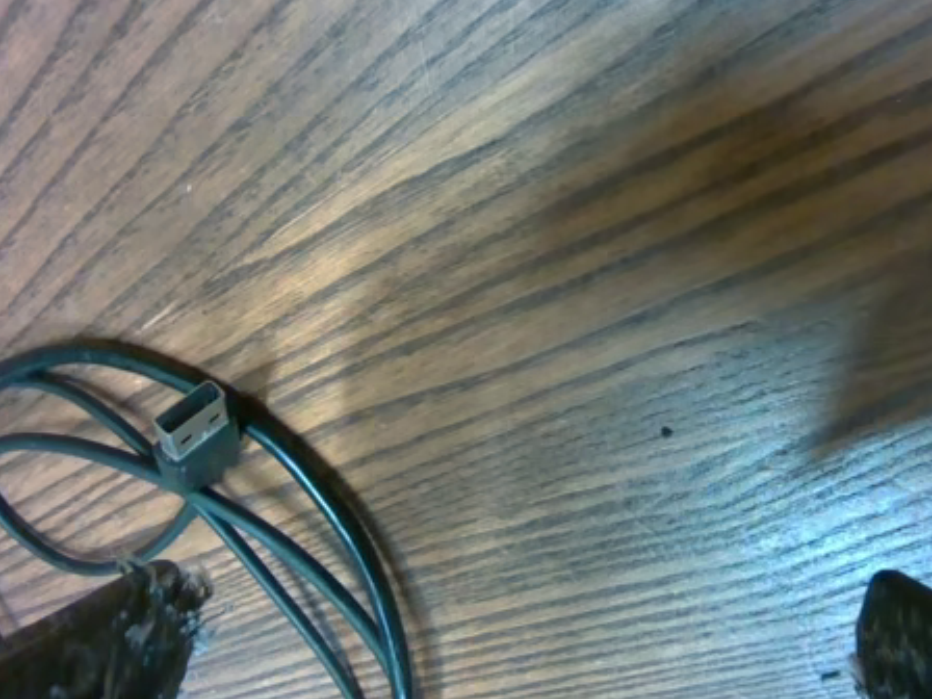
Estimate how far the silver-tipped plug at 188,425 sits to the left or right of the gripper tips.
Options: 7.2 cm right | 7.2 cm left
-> 7.2 cm left
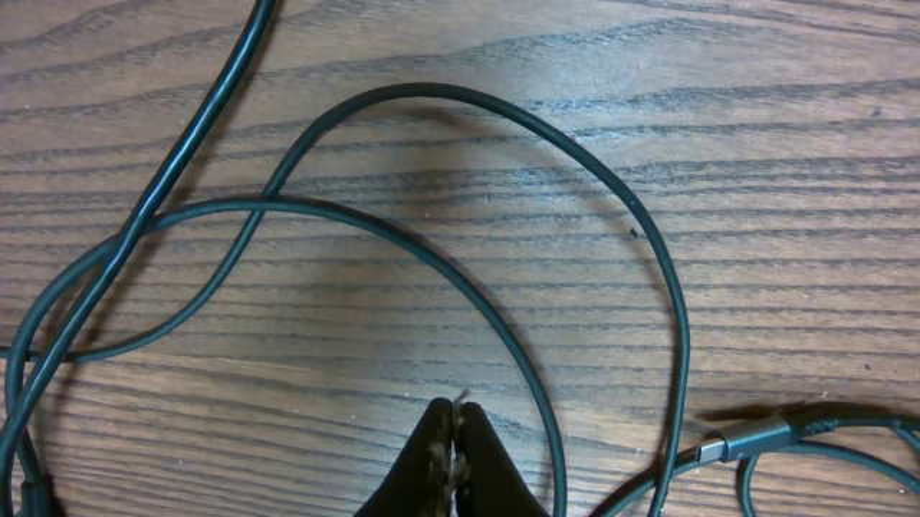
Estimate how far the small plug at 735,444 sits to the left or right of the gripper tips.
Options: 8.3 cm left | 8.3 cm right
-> 8.3 cm right
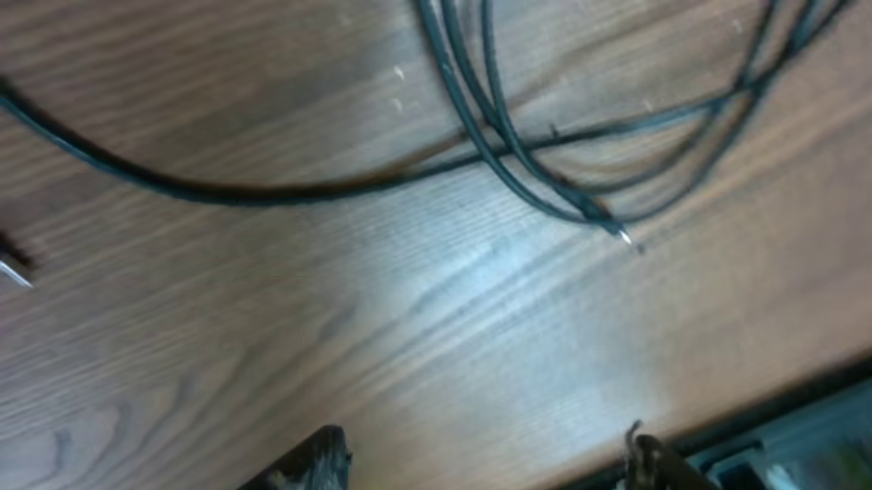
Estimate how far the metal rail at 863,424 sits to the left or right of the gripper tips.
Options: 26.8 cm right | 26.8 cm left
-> 26.8 cm right
